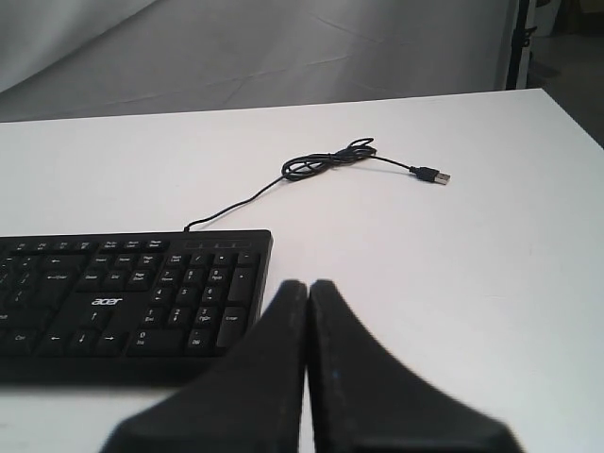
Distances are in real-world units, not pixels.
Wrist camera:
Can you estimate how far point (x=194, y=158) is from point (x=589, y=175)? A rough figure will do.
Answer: 43 cm
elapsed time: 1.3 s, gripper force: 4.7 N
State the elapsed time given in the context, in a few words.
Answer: 1.3 s
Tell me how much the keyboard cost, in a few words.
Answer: Can't tell from the photo.
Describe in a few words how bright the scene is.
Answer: Brightly and evenly lit.
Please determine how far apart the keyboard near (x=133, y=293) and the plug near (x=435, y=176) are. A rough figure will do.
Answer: 31 cm
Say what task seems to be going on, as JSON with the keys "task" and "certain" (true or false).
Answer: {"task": "possibly handling a keyboard or its USB cable", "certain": false}
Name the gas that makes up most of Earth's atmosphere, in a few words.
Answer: Nitrogen.
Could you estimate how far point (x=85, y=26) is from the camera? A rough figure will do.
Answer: 107 cm
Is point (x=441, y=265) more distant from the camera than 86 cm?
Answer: Nope
